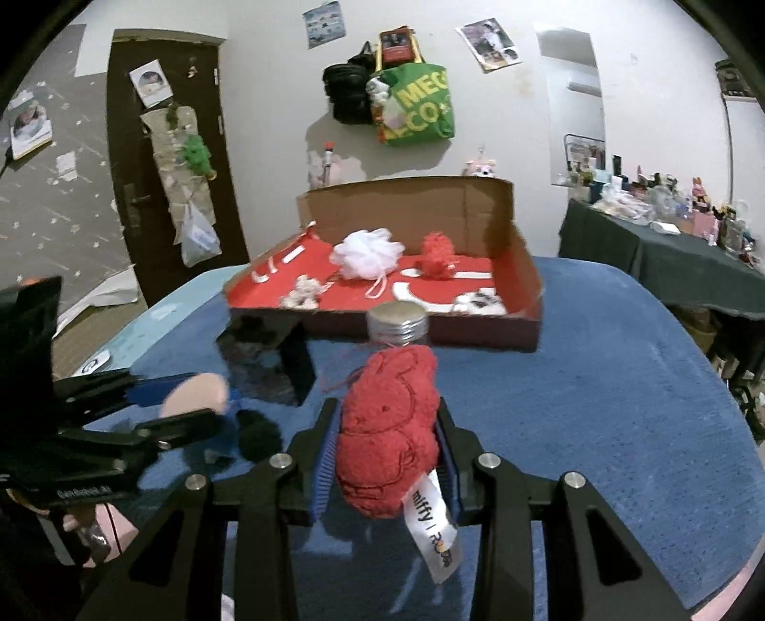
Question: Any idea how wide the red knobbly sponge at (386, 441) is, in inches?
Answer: 1.4in

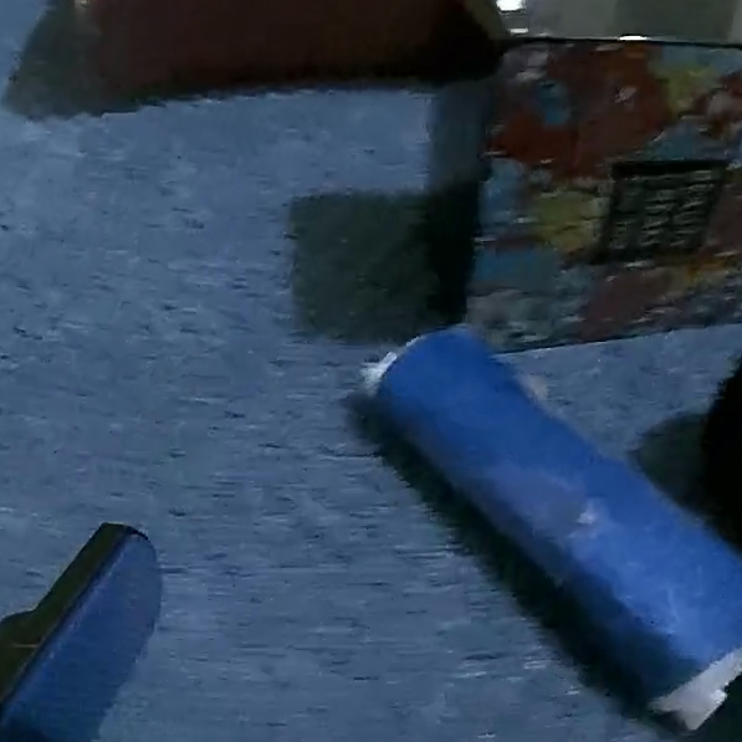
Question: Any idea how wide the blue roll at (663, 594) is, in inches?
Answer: 0.8in

